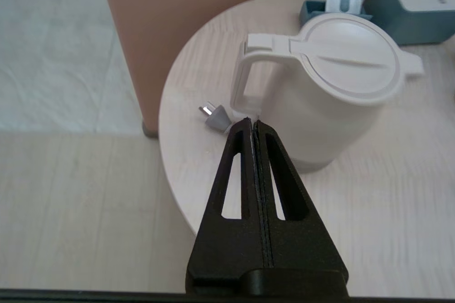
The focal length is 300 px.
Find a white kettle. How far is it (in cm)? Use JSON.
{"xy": [345, 68], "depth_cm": 30.2}
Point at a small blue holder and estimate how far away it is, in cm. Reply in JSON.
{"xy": [313, 7], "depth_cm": 55.9}
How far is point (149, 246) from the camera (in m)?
1.090
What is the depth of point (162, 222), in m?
1.125
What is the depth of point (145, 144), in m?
1.235
